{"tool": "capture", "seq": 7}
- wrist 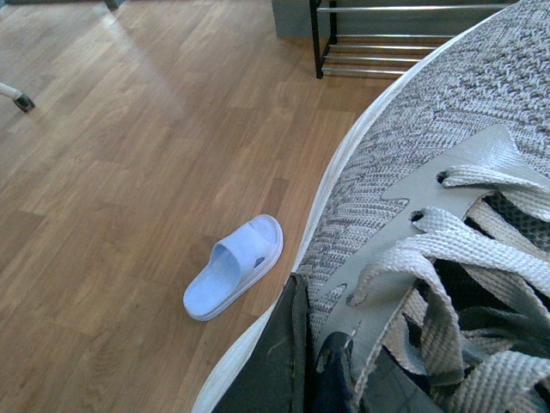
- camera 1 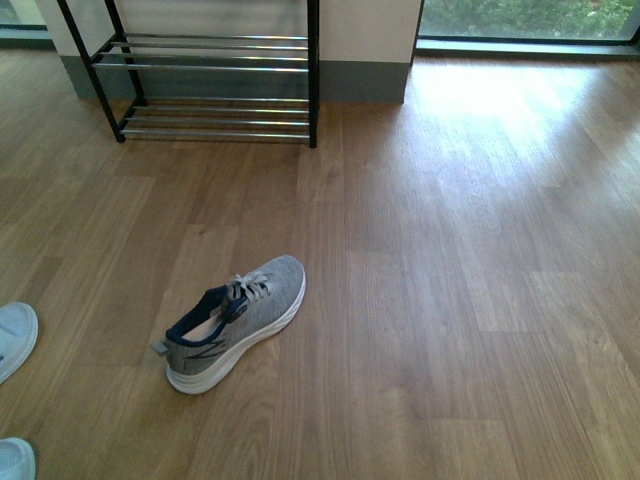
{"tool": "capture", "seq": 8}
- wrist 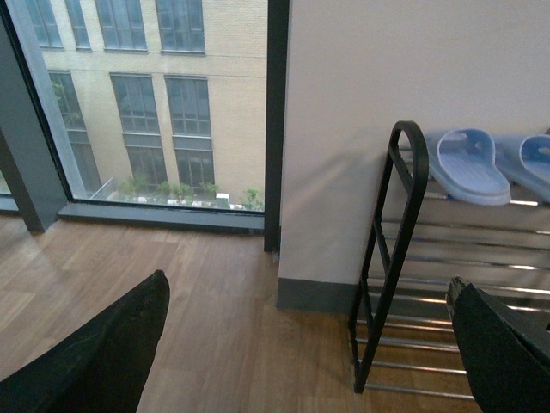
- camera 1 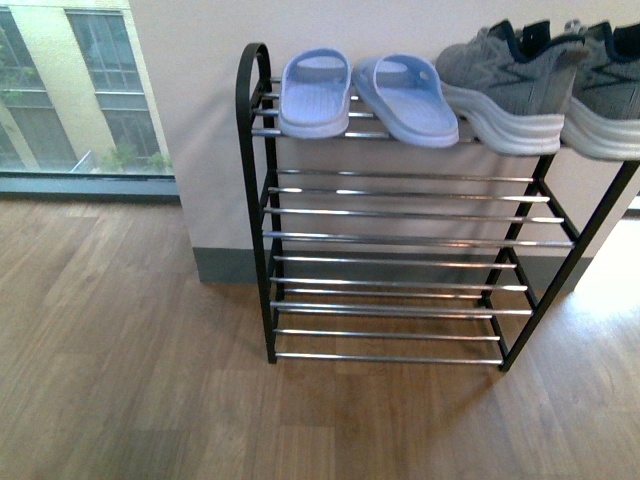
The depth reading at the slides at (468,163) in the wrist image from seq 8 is 51.0 centimeters.
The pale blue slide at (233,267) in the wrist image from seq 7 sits 62.1 centimeters from the camera.
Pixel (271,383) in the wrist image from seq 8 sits 73.2 centimeters from the camera.
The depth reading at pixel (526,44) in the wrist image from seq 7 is 11.4 centimeters.
